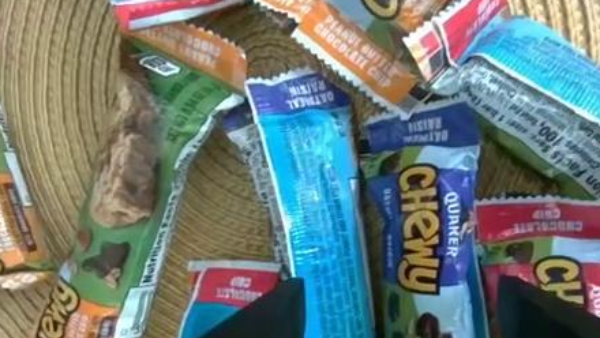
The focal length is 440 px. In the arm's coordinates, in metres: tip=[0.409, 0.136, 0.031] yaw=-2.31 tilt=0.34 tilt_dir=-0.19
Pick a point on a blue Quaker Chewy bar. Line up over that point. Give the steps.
Blue Quaker Chewy bar: pixel (422, 150)
Going straight down, the gripper lands at: (408, 277)
Gap right in the image ≈ 0.002 m
Gap up in the image ≈ 0.036 m
Image right, in the arm's axes = (cos(yaw), sin(yaw)) = (cos(-2.31), sin(-2.31)) = (-0.674, -0.739)
Image up, in the arm's axes = (-sin(yaw), cos(yaw)) = (0.739, -0.674)
Move = gap right · image right + gap up · image up = 0.002 · (-0.674, -0.739) + 0.036 · (0.739, -0.674) = (0.025, -0.026) m
Target = tip + move = (0.409, 0.136) + (0.025, -0.026) = (0.434, 0.110) m
Distance to move = √(0.025² + (-0.026)²) = 0.036 m
Lined up before moving (within 0.02 m)? 0.036 ≥ 0.02, so no
